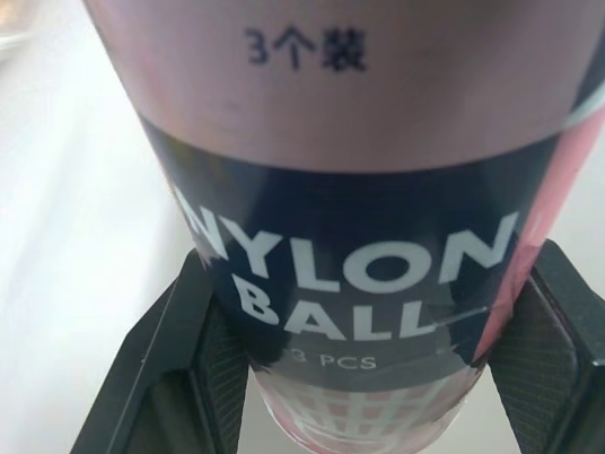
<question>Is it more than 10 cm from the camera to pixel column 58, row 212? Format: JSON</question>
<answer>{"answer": true}</answer>
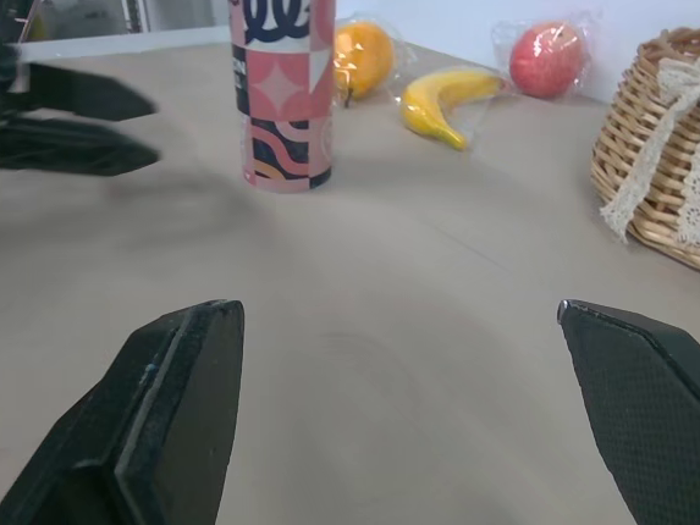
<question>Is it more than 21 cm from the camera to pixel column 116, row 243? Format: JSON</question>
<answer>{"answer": true}</answer>
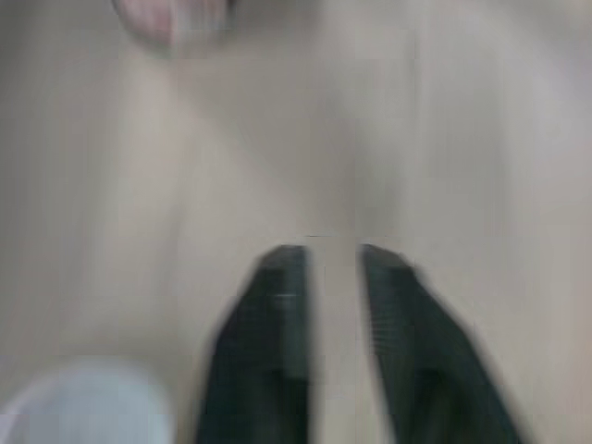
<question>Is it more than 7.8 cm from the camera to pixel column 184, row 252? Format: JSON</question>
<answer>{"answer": true}</answer>
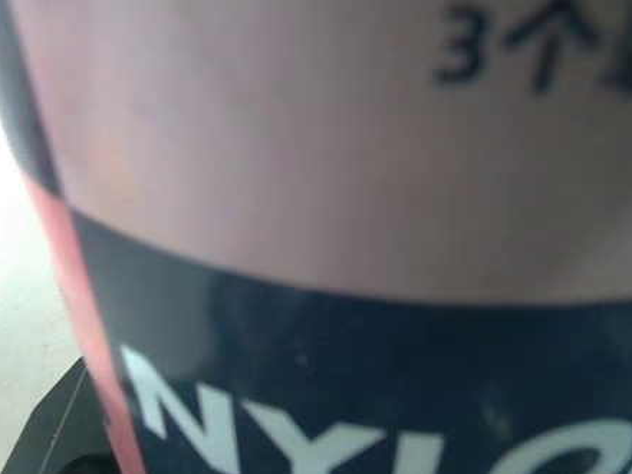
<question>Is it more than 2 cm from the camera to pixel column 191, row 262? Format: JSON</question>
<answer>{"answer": true}</answer>
